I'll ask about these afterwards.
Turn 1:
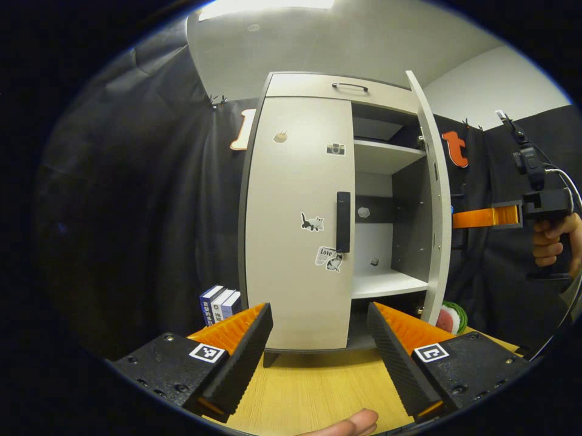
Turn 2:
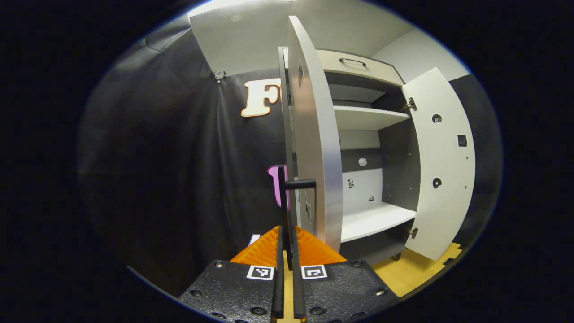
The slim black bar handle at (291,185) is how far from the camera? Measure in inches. From the lens, the slim black bar handle at (291,185) is about 5.0 in away.
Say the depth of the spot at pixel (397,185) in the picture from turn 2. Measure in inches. The estimated depth of the spot at pixel (397,185) in the picture from turn 2 from the camera is 20.5 in.
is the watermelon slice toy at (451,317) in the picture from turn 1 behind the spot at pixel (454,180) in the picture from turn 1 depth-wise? nope
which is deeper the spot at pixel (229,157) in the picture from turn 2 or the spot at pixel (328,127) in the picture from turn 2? Comparing how far the spot at pixel (229,157) in the picture from turn 2 and the spot at pixel (328,127) in the picture from turn 2 are from the camera, the farther is the spot at pixel (229,157) in the picture from turn 2.
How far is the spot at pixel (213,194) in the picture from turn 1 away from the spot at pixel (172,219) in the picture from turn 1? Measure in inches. The estimated distance from the spot at pixel (172,219) in the picture from turn 1 to the spot at pixel (213,194) in the picture from turn 1 is 10.1 in.
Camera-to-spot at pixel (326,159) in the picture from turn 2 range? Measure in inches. The depth at the spot at pixel (326,159) in the picture from turn 2 is 4.2 in.
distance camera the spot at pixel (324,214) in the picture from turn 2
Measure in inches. The spot at pixel (324,214) in the picture from turn 2 appears at a camera distance of 4.2 in.
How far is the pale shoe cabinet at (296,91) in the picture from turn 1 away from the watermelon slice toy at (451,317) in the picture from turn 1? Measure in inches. The distance of the pale shoe cabinet at (296,91) in the picture from turn 1 from the watermelon slice toy at (451,317) in the picture from turn 1 is about 41.1 in.
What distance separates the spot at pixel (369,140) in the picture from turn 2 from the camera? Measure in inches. From where the picture was taken, the spot at pixel (369,140) in the picture from turn 2 is about 25.3 in away.
